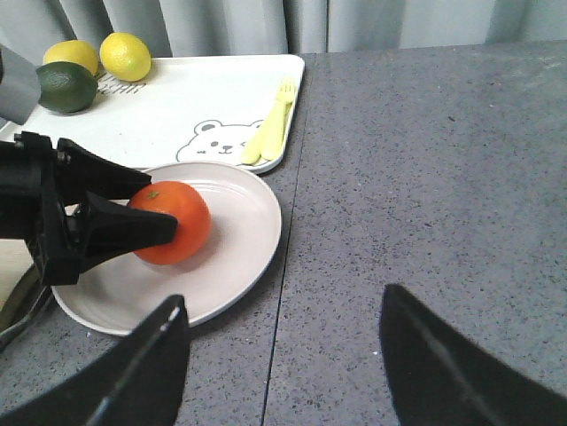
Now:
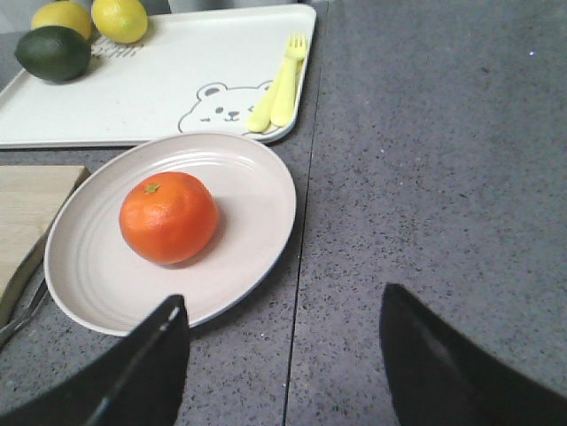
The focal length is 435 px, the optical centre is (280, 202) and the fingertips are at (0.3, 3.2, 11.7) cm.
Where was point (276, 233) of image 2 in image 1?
[263, 250]
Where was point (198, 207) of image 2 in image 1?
[194, 214]
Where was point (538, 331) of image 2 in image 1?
[487, 339]
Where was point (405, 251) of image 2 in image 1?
[376, 270]
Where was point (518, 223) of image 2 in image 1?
[474, 249]
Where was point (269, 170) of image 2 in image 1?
[259, 197]
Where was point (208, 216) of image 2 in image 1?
[203, 225]
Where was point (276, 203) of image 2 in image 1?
[264, 225]
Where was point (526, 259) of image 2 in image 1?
[480, 279]
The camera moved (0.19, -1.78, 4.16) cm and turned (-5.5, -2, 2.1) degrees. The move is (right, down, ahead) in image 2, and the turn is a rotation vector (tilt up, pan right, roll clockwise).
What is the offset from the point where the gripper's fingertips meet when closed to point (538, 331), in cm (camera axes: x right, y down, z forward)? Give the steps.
In image 1: (487, 339)
Lens distortion: small
Corrected for the turn = (487, 339) rotated by (5.5, 2, -2.1) degrees = (505, 288)
Parallax in y = 288 - 331 = -43 px
Pixels from centre = 288 - 202 = 86 px
Depth = (focal length × move down - pixels from centre × move ahead) / parallax = (435 × (-1.78) - 86 × 4.16) / (-43) = (-774.3 - 357.76) / (-43) = -1132.06 / (-43) = 26.3 cm
Right of the camera ≈ 15.4 cm
Down from the camera ≈ 7.7 cm
Offset = (right, down, depth) - fingertips = (15.4, 7.7, 26.3) - (0.3, 3.2, 11.7) = (15.1, 4.5, 14.6) cm
If I closed now, would that point be between the fingertips? no
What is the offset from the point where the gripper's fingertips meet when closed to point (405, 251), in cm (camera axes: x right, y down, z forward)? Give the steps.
In image 1: (376, 270)
Lens distortion: small
Corrected for the turn = (376, 270) rotated by (5.5, 2, -2.1) degrees = (393, 224)
Parallax in y = 224 - 251 = -27 px
Pixels from centre = 224 - 202 = 22 px
Depth = (focal length × move down - pixels from centre × move ahead) / parallax = (435 × (-1.78) - 22 × 4.16) / (-27) = (-774.3 - 91.52) / (-27) = -865.82 / (-27) = 32.1 cm
Right of the camera = (x - centre x) × depth / focal length = (405 - 280) × 32.1 / 435 = 9.2 cm
Down from the camera = (y - centre y) × depth / focal length = (251 - 202) × 32.1 / 435 = 3.6 cm
Offset = (right, down, depth) - fingertips = (9.2, 3.6, 32.1) - (0.3, 3.2, 11.7) = (8.9, 0.4, 20.4) cm
If I closed now, would that point be between the fingertips? no
